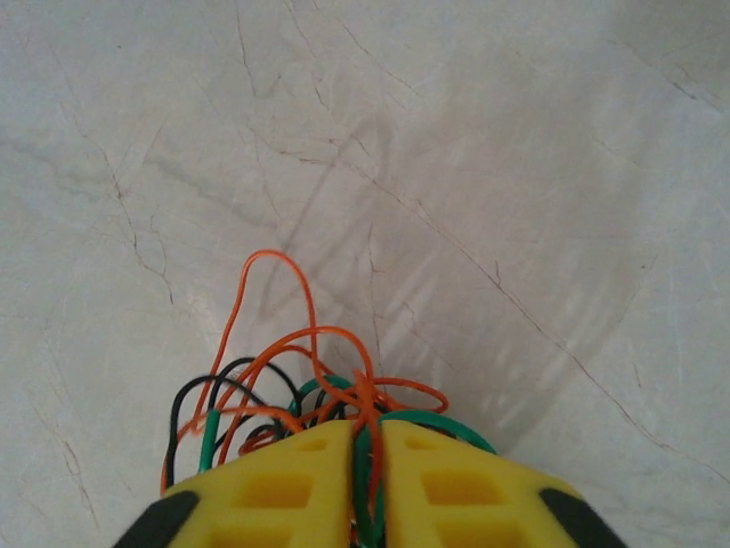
Which is further off, the spot at pixel 510,96 or the spot at pixel 82,51? Answer in a sentence. The more distant is the spot at pixel 82,51.
Measure the straight-line distance from the spot at pixel 520,404 to the spot at pixel 707,449. Answer in a sentence. They're about 4.7 cm apart.
Tell which is farther away: the spot at pixel 183,357 or the spot at pixel 707,449. Tell me briefly. The spot at pixel 183,357, I'd say.
Range to the spot at pixel 520,404? Tell me briefly. 12.9 cm or so.
The spot at pixel 143,131 is how far from the camera? Answer in a sentence. I'd estimate 18.0 cm.
Next, the distance between the spot at pixel 249,426 and the spot at pixel 510,96. Answer in a sentence. It comes to 13.6 cm.
what is distance of the spot at pixel 249,426 to the camera
Tell me briefly. 14.4 cm.
Tell me the distance between the spot at pixel 183,357 and the spot at pixel 82,51. Tell me briefly. About 14.6 cm, straight-line.
